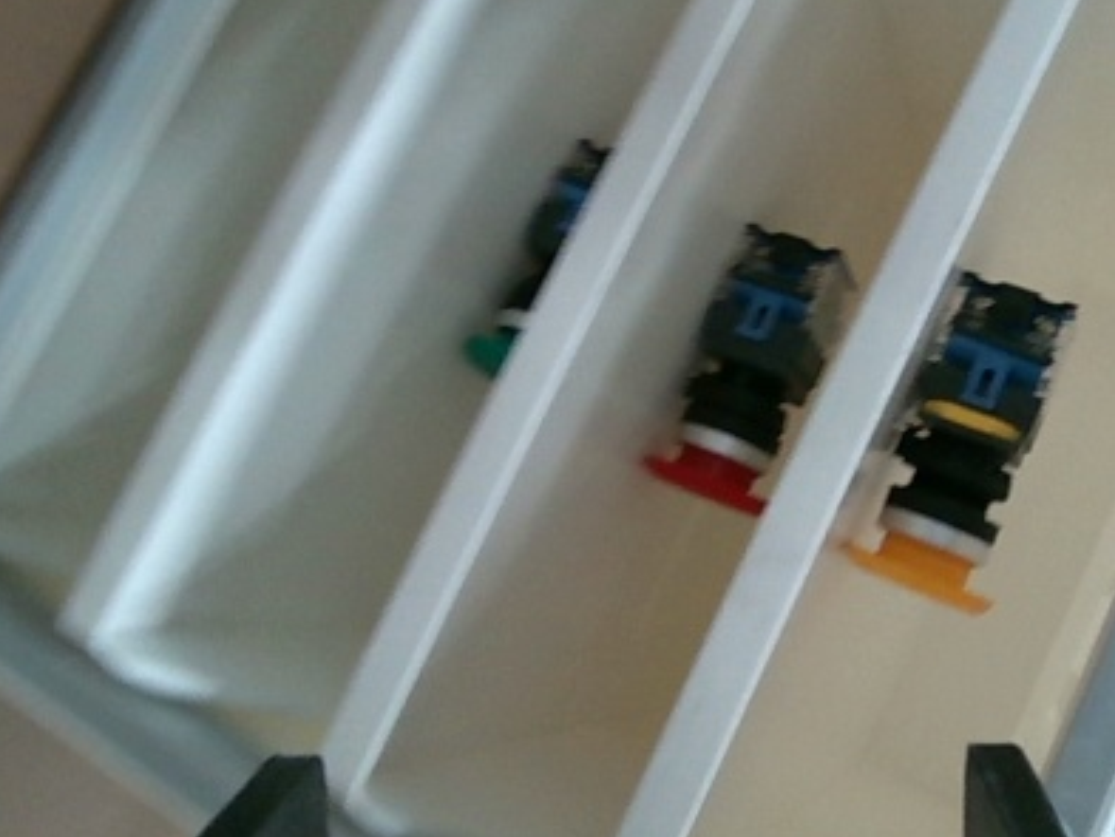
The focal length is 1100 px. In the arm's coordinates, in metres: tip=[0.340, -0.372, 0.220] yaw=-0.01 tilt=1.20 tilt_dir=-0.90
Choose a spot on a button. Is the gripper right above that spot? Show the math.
Button: at (957, 449)
Spot straight below the gripper: left of the picture
Error right in the picture ≈ 0.116 m
Error up in the picture ≈ -0.055 m
Picture right, in the arm's axes = (cos(yaw), sin(yaw)) = (cos(-0.01), sin(-0.01)) = (1.000, -0.010)
Picture up, in the arm's axes = (-sin(yaw), cos(yaw)) = (0.010, 1.000)
Move = error right × picture right + error up × picture up = 0.116 × (1.000, -0.010) + (-0.055) × (0.010, 1.000) = (0.115, -0.056) m
New position = tip + move = (0.340, -0.372) + (0.115, -0.056) = (0.455, -0.428) m
Distance to move = √(0.115² + (-0.056)²) = 0.128 m
Lined up (within 0.02 m)? 0.128 ≥ 0.02, so no
